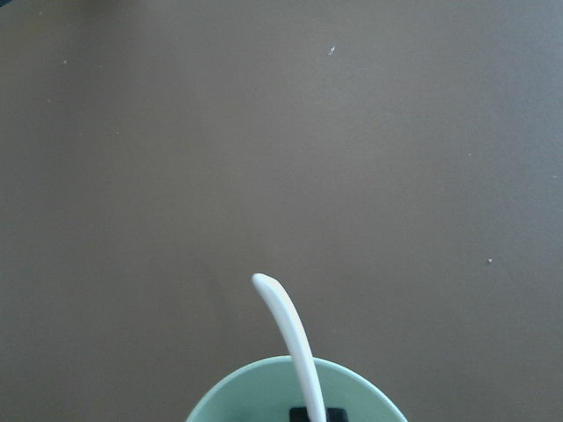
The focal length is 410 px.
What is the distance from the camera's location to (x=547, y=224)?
0.270m

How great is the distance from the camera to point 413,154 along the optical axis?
304 mm

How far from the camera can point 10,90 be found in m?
0.406

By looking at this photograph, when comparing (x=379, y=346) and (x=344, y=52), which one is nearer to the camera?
(x=379, y=346)

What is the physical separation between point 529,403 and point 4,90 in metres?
0.514

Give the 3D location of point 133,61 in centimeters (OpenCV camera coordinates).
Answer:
(-14.3, -14.2, 38.8)

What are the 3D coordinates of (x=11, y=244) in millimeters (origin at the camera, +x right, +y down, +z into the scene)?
(-228, 30, 341)

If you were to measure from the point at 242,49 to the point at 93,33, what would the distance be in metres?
0.164

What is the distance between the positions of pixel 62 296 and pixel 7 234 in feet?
0.277

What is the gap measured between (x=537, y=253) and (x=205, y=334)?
0.229 meters

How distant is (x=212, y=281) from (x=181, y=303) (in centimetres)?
2.7

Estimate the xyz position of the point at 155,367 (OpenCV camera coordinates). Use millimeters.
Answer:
(-89, 110, 284)

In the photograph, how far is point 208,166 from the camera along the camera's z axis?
0.332 m

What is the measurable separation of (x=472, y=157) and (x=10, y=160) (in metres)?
0.396

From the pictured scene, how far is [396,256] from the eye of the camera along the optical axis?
0.280 m

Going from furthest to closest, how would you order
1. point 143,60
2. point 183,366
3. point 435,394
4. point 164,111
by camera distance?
point 143,60 → point 164,111 → point 183,366 → point 435,394

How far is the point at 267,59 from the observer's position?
0.360 m

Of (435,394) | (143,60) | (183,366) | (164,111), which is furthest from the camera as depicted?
(143,60)

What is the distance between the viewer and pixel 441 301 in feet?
0.869

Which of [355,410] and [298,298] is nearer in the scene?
[355,410]

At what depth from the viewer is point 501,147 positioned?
0.962ft

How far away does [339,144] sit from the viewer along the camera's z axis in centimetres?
31.8

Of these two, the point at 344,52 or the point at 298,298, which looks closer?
the point at 298,298
